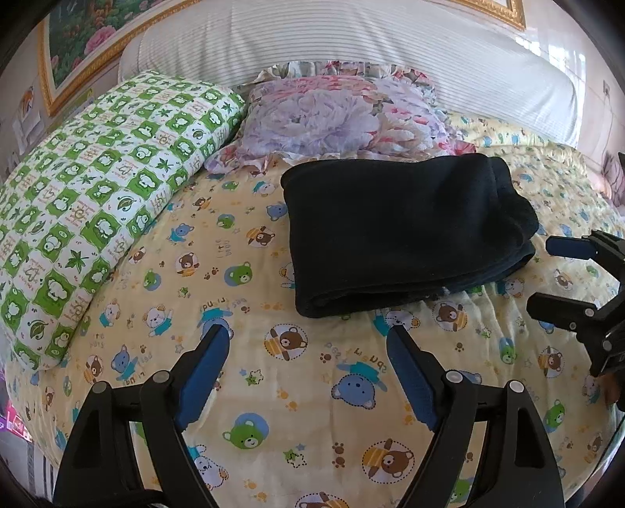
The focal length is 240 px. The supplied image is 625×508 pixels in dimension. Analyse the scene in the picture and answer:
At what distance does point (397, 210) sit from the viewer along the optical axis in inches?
6.52

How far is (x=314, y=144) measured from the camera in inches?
13.37

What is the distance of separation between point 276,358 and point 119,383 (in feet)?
0.47

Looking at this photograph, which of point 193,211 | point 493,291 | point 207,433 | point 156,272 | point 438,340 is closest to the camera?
point 207,433

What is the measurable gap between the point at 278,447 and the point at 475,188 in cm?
24.4

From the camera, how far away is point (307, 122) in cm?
33.1

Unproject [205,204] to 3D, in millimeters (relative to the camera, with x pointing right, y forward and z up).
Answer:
(-137, 298, 78)

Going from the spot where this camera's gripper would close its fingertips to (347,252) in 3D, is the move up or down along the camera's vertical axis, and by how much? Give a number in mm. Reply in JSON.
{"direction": "up", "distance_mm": 41}

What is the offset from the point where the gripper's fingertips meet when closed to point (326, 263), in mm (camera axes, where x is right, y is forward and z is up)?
(12, 20, 34)

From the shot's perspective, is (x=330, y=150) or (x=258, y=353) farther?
(x=330, y=150)

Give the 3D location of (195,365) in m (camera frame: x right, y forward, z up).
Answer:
(-0.043, 0.079, -0.039)

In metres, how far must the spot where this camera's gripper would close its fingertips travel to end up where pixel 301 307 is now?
0.03

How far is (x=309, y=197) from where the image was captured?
186 mm

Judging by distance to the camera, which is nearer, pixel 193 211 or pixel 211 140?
pixel 193 211

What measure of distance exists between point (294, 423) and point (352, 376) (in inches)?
1.89

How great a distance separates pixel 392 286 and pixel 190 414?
0.13 meters

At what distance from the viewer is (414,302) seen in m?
0.18

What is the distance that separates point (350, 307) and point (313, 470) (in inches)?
4.54

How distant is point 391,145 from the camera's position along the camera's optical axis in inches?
12.76

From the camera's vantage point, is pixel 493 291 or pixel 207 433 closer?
pixel 207 433

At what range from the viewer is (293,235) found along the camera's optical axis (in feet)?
0.57

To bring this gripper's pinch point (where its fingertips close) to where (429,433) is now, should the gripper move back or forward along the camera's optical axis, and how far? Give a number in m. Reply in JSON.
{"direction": "back", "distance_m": 0.022}

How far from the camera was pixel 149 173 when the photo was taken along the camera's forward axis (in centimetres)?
26.9

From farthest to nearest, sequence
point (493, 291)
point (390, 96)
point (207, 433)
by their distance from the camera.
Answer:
point (390, 96), point (493, 291), point (207, 433)

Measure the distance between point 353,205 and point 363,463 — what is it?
17.4 centimetres

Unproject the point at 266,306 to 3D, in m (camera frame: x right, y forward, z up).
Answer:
(-0.032, 0.188, -0.035)

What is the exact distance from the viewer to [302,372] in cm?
14.9
